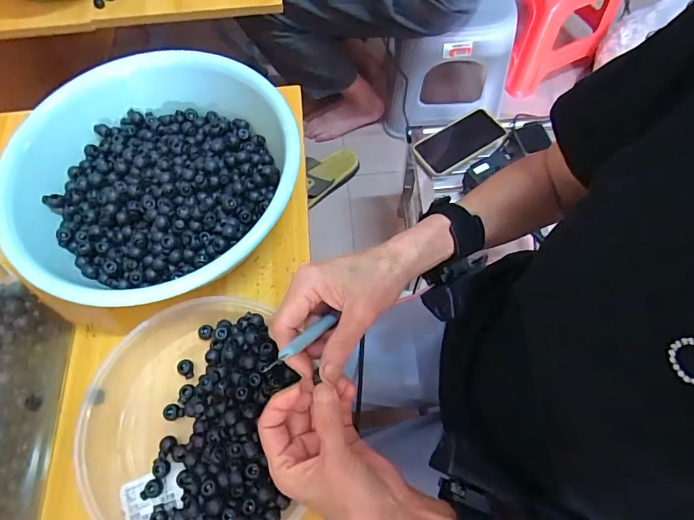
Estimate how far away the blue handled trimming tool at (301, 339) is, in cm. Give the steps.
Edge pixels: (263, 373), (339, 311)
Real size parallel to the image plane ≈ 6.6 cm
Size in the image = √((339 - 263)² + (373 - 311)²) = 98 px
Focal length ≈ 440 px
Depth = focal length × real size / size in the image = 440 × 6.6 / 98 = 29.6 cm
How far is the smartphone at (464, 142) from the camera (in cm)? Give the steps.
Edge pixels: (420, 164), (497, 122)
Real size parallel to the image plane ≈ 15.7 cm
Size in the image = √((497 - 420)² + (164 - 122)²) = 88 px
Depth = focal length × real size / size in the image = 440 × 15.7 / 88 = 78.5 cm
